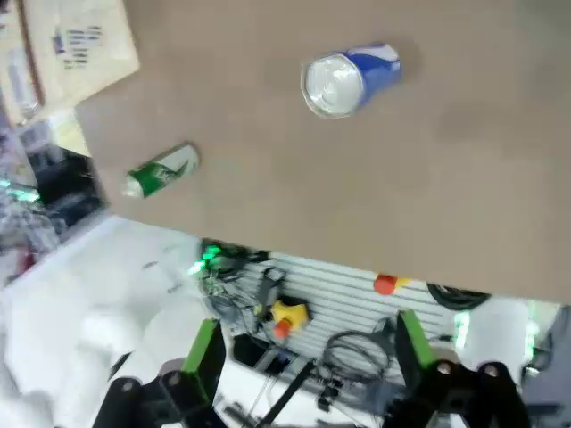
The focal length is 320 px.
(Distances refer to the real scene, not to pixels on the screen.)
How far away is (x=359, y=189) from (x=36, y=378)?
1790 millimetres

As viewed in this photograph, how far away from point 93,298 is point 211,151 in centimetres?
141.8

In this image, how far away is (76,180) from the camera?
2216mm

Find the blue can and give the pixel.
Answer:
(349, 79)

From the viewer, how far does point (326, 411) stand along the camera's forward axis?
0.810m

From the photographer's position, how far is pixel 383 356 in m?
0.692

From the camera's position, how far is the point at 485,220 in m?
0.325

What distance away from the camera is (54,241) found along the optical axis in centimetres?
206.4

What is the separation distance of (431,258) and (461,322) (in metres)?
0.225

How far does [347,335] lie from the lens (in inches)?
29.16

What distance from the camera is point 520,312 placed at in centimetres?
44.3

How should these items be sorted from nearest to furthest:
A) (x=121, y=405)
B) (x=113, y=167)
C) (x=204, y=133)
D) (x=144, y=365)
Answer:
(x=121, y=405) → (x=204, y=133) → (x=113, y=167) → (x=144, y=365)

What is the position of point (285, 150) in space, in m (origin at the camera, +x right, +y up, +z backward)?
(-0.006, 0.094, -0.423)

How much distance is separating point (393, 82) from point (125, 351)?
2.464ft

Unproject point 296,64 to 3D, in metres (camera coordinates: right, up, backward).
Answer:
(0.008, 0.183, -0.348)

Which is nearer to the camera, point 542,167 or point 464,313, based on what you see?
point 542,167

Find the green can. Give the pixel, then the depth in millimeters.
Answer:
(161, 168), 463 millimeters

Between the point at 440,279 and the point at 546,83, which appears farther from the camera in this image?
the point at 440,279

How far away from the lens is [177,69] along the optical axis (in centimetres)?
44.2
